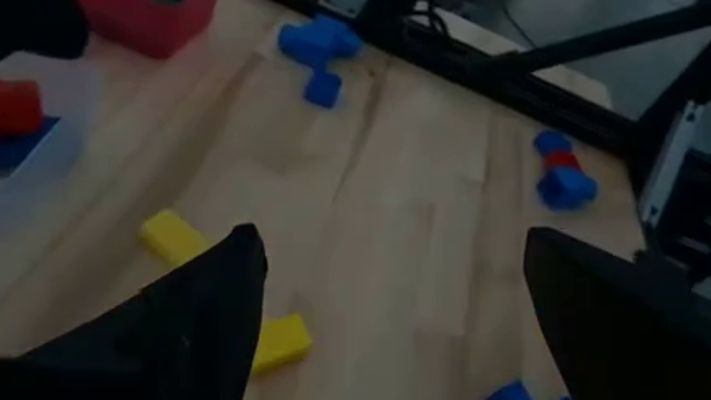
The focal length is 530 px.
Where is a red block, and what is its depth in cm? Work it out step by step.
Position in the image: (7, 100)
Endpoints: (8, 81), (8, 135)
Apparent size = 135 − 81 = 54 px
Actual size ≈ 3.7 cm
Depth = focal length × actual size / apparent size = 530 × 3.7 / 54 = 36.3 cm
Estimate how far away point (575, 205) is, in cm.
56.9
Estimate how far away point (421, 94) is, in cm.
62.7
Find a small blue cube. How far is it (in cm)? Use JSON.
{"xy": [323, 84], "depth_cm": 54.2}
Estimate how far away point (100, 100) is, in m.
0.452
